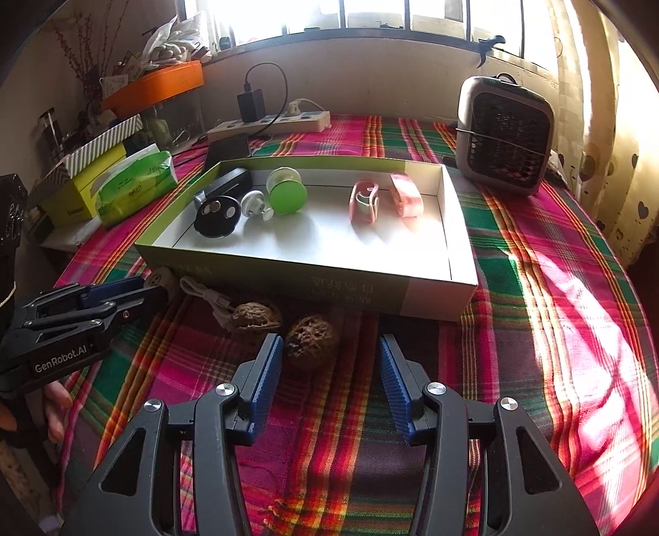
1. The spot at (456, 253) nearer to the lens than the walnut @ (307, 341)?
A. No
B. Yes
A
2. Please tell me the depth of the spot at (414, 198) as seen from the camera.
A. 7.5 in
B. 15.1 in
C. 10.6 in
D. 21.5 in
A
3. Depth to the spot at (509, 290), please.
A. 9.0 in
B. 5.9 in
B
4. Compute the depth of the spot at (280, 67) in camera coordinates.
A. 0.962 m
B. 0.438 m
B
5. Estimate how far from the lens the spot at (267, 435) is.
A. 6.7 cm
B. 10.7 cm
B
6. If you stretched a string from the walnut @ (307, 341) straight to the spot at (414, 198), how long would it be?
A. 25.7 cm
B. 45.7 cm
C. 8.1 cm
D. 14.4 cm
D
